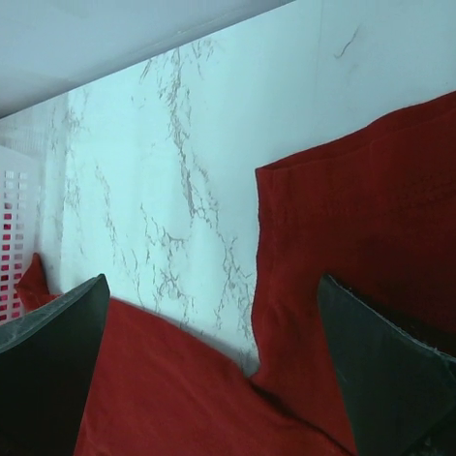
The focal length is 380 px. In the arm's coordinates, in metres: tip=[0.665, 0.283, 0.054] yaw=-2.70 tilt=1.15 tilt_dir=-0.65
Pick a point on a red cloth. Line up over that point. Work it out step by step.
Red cloth: pixel (410, 207)
Spot straight below the gripper: (265, 282)
Error right in the image: about 0.064 m
Error up in the image: about 0.027 m
Image right, in the arm's axes = (cos(yaw), sin(yaw)) = (cos(-2.70), sin(-2.70)) = (-0.904, -0.427)
Image up, in the arm's axes = (-sin(yaw), cos(yaw)) = (0.427, -0.904)
Move = error right * image right + error up * image up = 0.064 * (-0.904, -0.427) + 0.027 * (0.427, -0.904) = (-0.046, -0.052) m
Goal = tip + move = (0.665, 0.283) + (-0.046, -0.052) = (0.619, 0.231) m
Distance to move = sqrt((-0.046)^2 + (-0.052)^2) = 0.069 m
Already lined up (within 0.02 m)? 0.069 >= 0.02, so no
